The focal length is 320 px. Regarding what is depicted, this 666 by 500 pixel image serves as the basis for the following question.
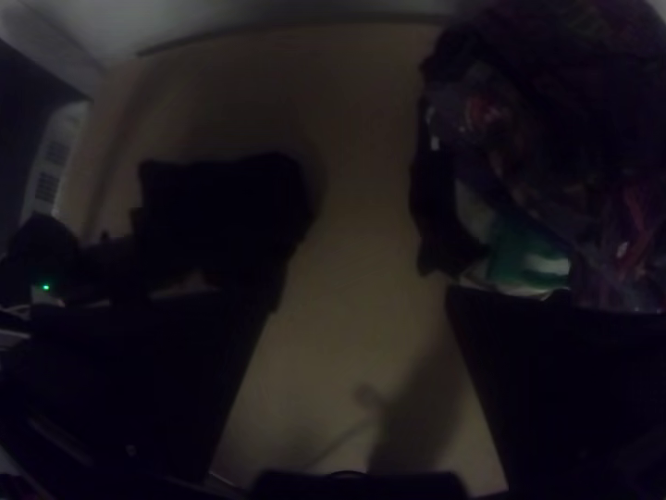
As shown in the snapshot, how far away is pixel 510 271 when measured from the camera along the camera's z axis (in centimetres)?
21.5

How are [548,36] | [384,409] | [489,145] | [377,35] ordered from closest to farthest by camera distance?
[548,36] < [489,145] < [384,409] < [377,35]

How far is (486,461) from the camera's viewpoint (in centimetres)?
28.9

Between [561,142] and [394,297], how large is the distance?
26.1 centimetres

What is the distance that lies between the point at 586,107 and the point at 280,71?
45.4 cm

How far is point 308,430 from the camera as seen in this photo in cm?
36.1

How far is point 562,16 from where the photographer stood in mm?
104

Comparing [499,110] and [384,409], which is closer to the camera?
[499,110]

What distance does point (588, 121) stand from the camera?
100 millimetres

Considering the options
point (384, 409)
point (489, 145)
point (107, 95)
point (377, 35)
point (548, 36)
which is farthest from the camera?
point (107, 95)

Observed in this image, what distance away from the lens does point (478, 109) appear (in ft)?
0.506

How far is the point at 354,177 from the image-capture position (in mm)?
382

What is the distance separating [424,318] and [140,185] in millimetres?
525

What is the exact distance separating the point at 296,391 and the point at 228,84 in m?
0.488

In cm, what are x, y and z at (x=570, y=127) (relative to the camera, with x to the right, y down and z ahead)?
(10.7, -5.3, 10.6)

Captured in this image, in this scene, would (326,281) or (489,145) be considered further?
(326,281)

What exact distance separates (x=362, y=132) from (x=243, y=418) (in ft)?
1.378

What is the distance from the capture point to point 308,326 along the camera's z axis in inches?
14.85

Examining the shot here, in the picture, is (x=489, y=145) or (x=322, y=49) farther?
(x=322, y=49)

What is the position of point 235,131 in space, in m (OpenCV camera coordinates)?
(-0.154, -0.177, 0.451)

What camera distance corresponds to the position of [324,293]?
0.376m

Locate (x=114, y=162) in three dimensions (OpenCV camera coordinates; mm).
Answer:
(-484, -171, 555)

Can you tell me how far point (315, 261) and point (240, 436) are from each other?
11.16 inches
